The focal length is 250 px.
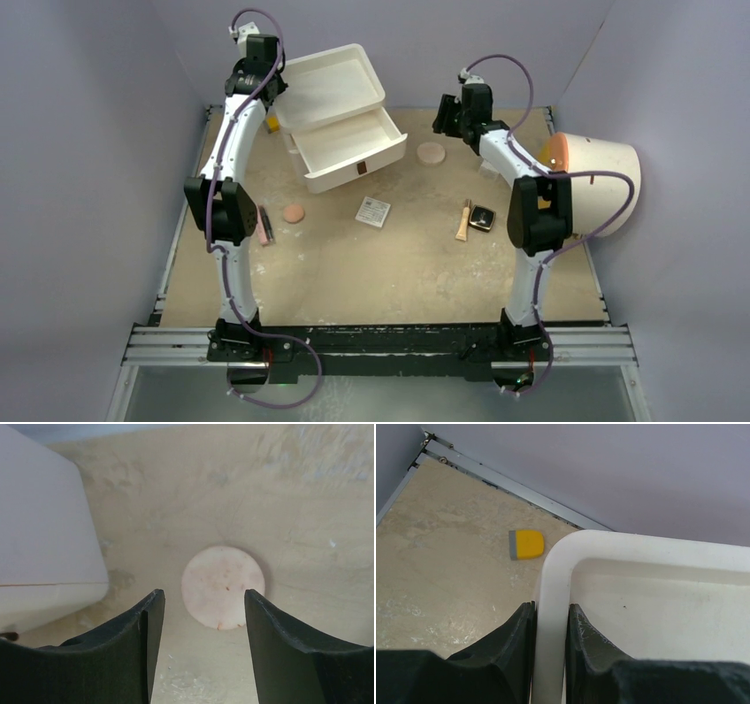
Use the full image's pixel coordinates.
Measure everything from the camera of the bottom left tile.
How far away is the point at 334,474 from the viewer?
0.236 meters

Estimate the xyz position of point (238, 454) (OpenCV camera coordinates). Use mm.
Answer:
(55, -118, 271)

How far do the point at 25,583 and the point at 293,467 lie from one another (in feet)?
0.876

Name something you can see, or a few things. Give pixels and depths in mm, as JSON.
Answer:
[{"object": "peach disc", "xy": [223, 585], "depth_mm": 256}]

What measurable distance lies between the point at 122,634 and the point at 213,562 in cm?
18.6

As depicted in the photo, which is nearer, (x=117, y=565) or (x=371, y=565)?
(x=371, y=565)

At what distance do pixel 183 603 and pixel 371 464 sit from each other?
0.760 ft

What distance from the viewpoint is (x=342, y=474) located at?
0.233 metres

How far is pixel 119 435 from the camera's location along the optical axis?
0.326m

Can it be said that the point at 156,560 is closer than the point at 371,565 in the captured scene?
No

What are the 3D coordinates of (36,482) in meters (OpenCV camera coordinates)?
(-0.151, -0.082, 0.268)

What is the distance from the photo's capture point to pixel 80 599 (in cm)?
28.0

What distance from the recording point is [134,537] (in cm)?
30.9

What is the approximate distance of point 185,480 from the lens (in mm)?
290

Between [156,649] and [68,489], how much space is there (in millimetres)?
257

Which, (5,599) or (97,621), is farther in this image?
(97,621)

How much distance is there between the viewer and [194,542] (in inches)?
11.10

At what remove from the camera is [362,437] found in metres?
0.229
